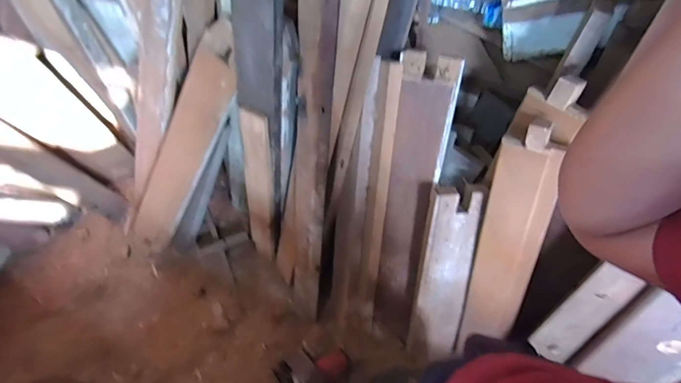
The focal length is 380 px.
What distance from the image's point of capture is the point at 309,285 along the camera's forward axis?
1256mm

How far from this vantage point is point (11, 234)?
1.454 m

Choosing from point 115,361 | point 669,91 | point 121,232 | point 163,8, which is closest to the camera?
point 669,91

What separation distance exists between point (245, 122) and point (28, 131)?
0.938 metres

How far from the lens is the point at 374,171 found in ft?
3.352

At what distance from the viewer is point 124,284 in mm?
1432

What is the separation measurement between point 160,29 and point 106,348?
109.6 cm

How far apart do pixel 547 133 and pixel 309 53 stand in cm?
51.8

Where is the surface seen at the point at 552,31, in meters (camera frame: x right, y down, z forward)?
(0.501, -0.380, 0.908)

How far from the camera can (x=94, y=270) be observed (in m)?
1.479

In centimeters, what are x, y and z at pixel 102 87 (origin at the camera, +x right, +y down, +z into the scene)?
(-89.4, -39.3, 144.7)

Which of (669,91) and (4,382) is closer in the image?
(669,91)

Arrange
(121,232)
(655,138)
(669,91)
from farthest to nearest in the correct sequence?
(121,232) → (655,138) → (669,91)

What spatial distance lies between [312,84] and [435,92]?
0.286 meters

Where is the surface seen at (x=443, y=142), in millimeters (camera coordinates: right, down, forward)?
(252, -119, 936)

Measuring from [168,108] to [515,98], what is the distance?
0.994m

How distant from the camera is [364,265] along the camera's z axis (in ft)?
3.823

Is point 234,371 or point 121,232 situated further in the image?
point 121,232

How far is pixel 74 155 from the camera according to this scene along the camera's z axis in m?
1.637

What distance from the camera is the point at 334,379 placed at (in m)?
1.220

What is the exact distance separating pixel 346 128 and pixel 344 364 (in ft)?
2.587

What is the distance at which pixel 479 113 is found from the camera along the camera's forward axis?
40.93 inches

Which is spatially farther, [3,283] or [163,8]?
[3,283]
